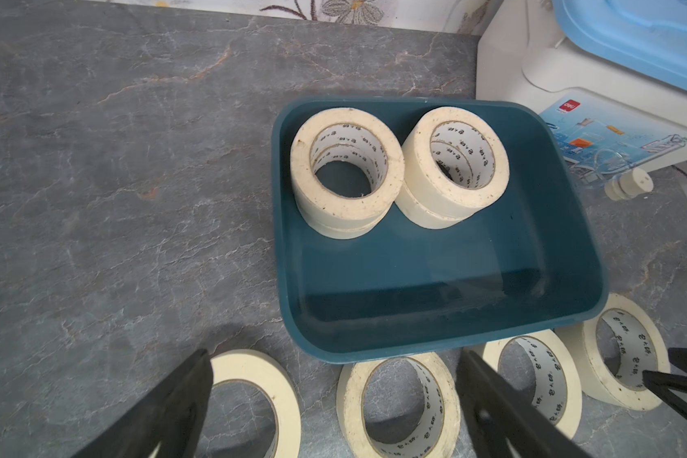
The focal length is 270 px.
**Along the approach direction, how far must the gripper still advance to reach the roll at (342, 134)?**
23.9 cm

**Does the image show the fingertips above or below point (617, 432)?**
above

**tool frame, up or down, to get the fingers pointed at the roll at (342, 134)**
up

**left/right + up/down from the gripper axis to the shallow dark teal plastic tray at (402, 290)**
8.2 cm right; 13.1 cm down

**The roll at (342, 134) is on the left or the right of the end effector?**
right

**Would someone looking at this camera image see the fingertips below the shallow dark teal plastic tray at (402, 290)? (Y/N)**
Y

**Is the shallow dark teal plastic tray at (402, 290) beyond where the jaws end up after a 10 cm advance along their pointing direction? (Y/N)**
Y

